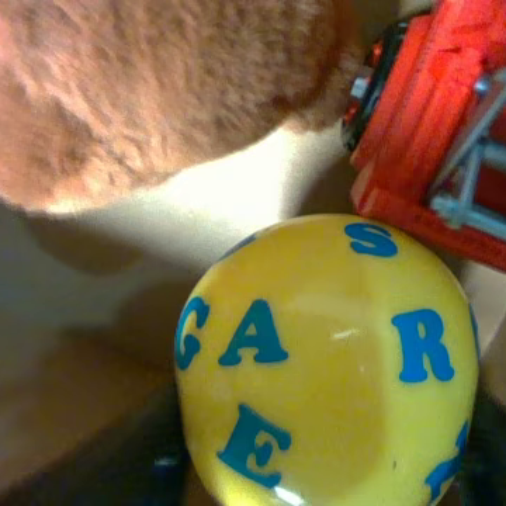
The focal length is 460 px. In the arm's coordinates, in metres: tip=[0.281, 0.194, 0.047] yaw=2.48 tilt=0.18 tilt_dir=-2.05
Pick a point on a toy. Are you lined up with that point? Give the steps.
Toy: pixel (328, 329)
Where the gripper would land: (318, 418)
Error right in the picture ≈ 0.002 m
Error up in the picture ≈ 0.028 m
Picture right, in the arm's axes = (cos(yaw), sin(yaw)) = (cos(2.48), sin(2.48)) = (-0.789, 0.614)
Picture up, in the arm's axes = (-sin(yaw), cos(yaw)) = (-0.614, -0.789)
Move = error right · picture right + error up · picture up = 0.002 · (-0.789, 0.614) + 0.028 · (-0.614, -0.789) = (-0.019, -0.021) m
Goal = tip + move = (0.281, 0.194) + (-0.019, -0.021) = (0.262, 0.173) m
Distance to move = √((-0.019)² + (-0.021)²) = 0.028 m
Lined up (within 0.02 m)? 0.028 ≥ 0.02, so no
